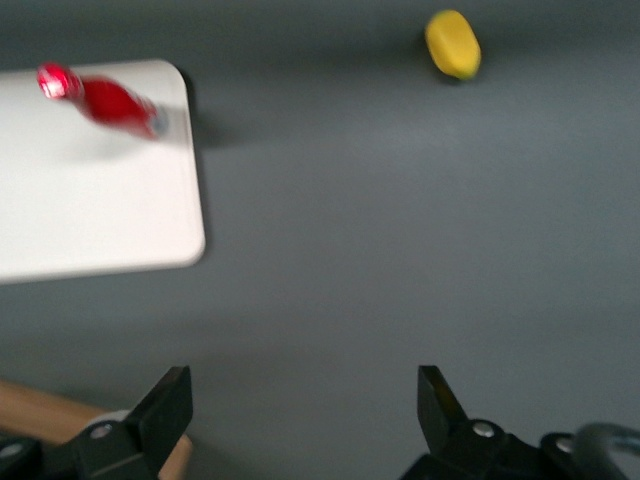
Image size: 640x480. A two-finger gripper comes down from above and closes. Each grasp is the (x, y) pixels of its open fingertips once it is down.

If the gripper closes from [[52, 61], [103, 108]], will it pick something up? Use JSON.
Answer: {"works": true}

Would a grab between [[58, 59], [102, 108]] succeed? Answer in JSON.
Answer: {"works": true}

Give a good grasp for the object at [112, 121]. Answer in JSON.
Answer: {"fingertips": [[49, 120], [110, 75]]}

